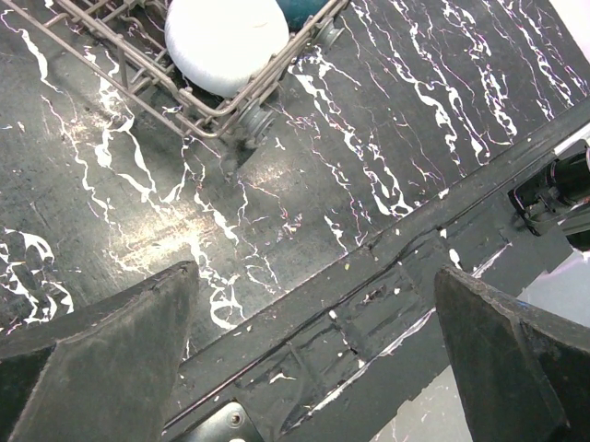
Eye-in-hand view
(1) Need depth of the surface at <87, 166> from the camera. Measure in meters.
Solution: 0.344 meters
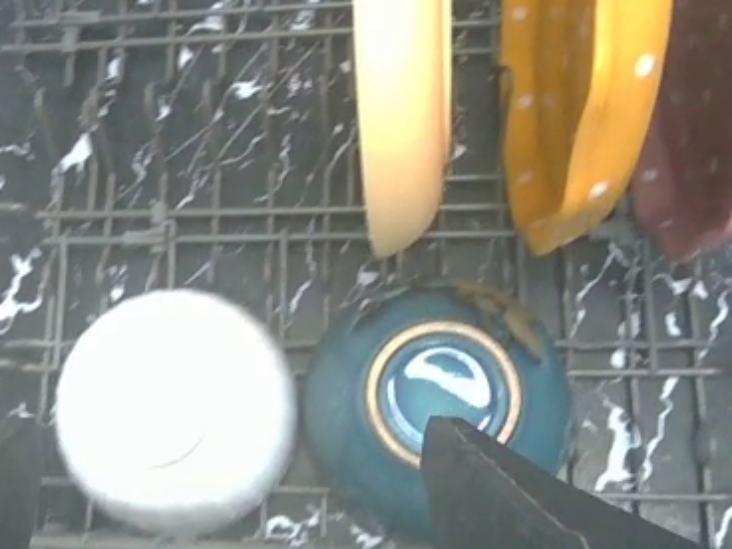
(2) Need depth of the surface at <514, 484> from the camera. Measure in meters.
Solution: 0.108 meters
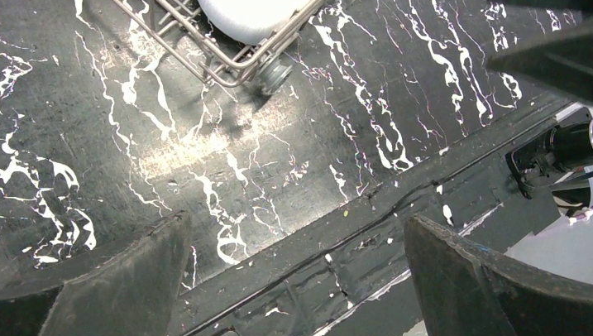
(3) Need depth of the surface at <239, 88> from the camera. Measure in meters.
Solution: 0.365 meters
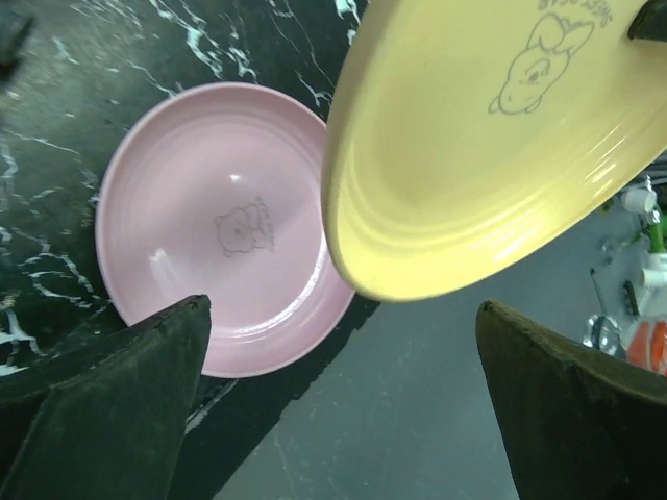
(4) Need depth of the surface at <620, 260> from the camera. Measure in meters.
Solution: 0.732 meters
